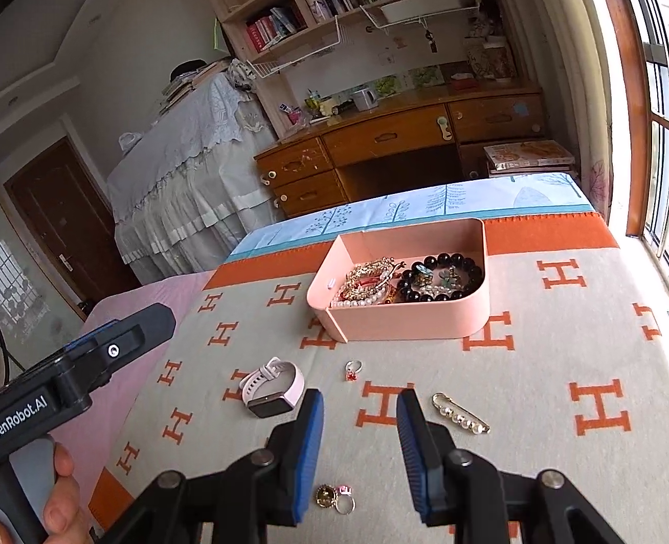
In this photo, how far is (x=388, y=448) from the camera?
20.5cm

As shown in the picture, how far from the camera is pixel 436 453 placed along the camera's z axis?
0.237 feet

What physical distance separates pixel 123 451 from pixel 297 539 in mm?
328

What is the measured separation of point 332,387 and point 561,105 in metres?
1.039

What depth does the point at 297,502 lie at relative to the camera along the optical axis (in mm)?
59

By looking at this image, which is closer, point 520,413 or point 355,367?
point 520,413

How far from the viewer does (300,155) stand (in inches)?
48.98

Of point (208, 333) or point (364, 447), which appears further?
point (208, 333)

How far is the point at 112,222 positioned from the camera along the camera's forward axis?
108.97 inches

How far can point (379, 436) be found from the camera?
21.6 centimetres

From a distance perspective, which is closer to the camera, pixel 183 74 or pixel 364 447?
pixel 364 447

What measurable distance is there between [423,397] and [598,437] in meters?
0.144

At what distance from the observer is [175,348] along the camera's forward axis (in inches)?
18.12

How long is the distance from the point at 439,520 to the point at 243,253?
2.019ft

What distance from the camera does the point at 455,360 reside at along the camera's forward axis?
0.788 feet

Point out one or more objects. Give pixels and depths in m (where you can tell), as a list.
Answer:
- small ring [353,368]
- pink tray [408,317]: 0.259 m

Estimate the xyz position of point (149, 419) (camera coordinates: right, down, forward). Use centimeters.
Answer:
(-26.8, 19.5, 34.9)

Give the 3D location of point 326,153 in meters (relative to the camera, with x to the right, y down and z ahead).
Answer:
(-0.038, -0.481, 1.208)
